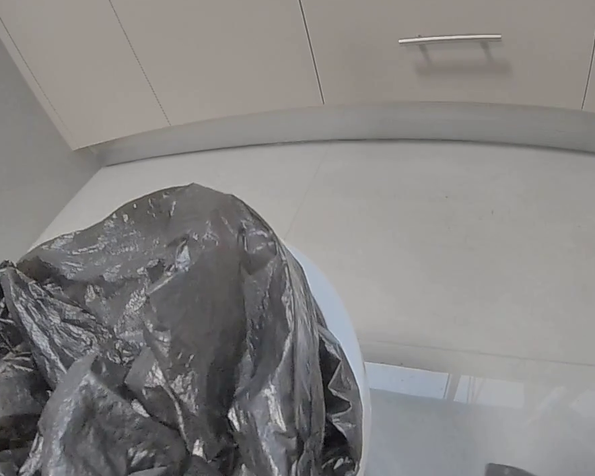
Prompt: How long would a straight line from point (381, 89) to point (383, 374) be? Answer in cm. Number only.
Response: 47

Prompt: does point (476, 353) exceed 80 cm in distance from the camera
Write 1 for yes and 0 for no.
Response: 0

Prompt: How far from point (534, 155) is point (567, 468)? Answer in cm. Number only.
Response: 56

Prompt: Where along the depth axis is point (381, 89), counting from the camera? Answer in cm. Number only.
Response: 59

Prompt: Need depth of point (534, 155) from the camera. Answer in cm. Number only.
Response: 58

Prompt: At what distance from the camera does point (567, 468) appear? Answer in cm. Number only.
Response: 23

